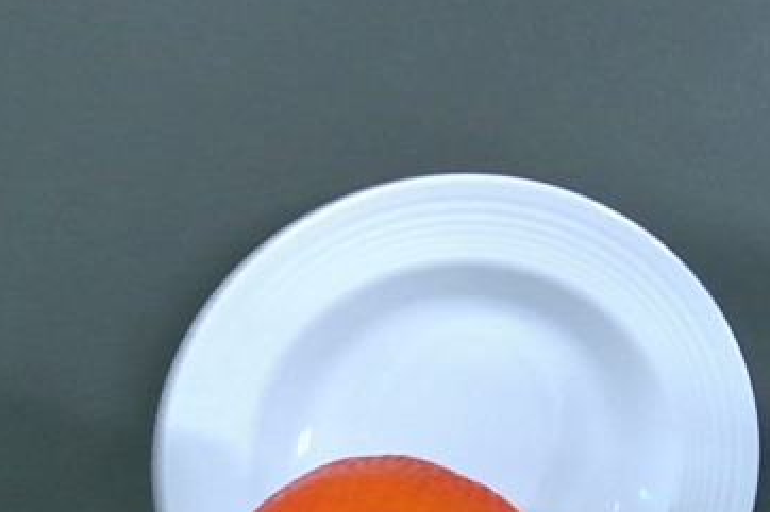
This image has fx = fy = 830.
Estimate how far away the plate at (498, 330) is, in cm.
31.0
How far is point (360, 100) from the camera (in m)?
0.301
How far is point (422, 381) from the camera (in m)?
0.314
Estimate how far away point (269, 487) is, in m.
0.308
